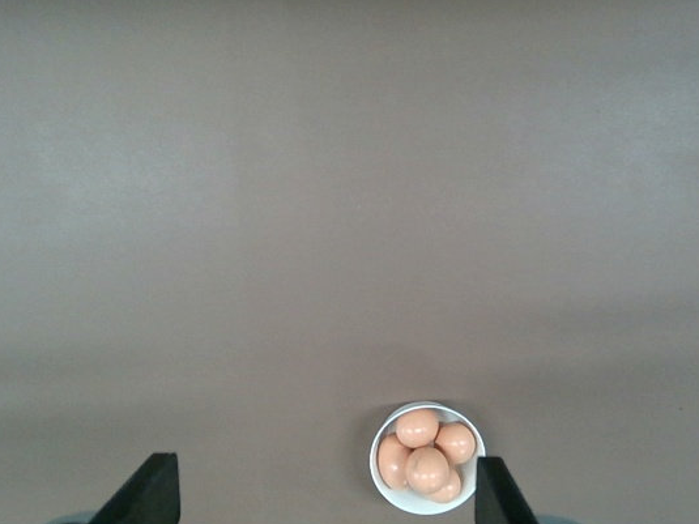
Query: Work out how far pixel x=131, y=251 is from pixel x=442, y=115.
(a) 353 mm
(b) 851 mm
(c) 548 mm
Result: a
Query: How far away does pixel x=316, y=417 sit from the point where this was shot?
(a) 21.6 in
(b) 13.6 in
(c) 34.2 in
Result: a
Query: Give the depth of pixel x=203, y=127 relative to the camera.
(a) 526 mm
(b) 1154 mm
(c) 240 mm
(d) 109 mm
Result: a
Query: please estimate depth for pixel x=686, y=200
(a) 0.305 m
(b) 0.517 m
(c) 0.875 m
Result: b
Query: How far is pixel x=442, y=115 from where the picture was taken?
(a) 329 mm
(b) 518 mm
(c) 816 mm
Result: b
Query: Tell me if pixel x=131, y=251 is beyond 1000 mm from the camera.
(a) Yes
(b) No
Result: b
